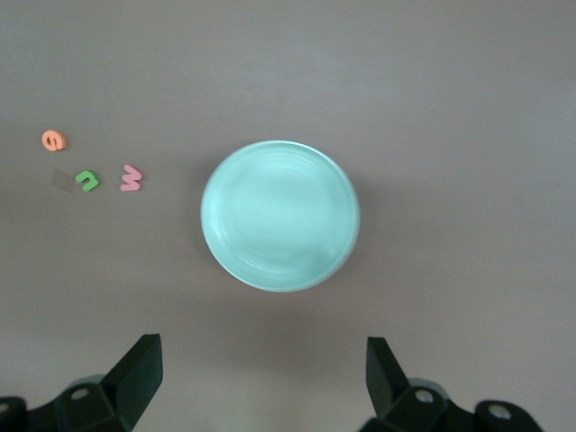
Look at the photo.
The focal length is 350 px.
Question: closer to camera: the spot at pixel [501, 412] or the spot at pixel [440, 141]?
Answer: the spot at pixel [501, 412]

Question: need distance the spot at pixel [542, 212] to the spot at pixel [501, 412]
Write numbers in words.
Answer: forty-seven centimetres

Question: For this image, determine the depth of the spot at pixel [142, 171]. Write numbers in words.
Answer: forty-six centimetres

